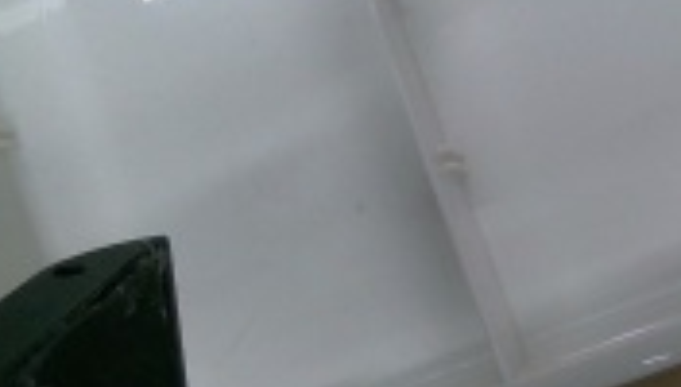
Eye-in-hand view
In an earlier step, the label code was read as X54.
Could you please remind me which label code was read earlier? The code was X54.
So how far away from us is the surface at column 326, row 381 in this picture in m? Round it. 0.16m
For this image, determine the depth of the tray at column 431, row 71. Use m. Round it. 0.16m
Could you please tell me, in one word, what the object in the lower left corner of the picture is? Gripper
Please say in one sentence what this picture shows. The picture shows a close, blurry view of a glossy white surface with a raised ridge across it and a dark gripper finger at the lower left.
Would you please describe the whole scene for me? A smooth, glossy white surface, which looks like plastic, fills most of the blurry view, with a raised ridge running down the right half and a small bump on the ridge. A dark gripper finger reaches in from the lower left, and a bit of brown shows at the bottom right corner.
